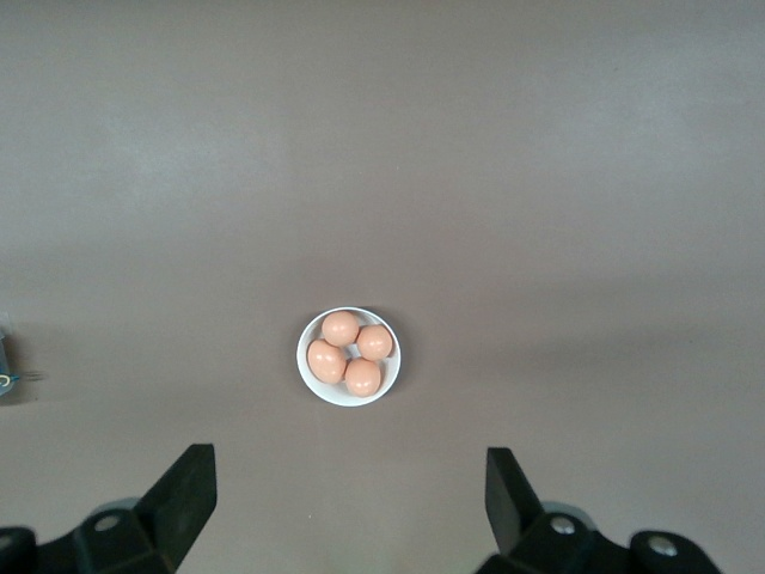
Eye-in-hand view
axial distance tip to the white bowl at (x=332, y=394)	14.6 inches.
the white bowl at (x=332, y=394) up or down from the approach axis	Down.
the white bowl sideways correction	1.9 inches to the left.
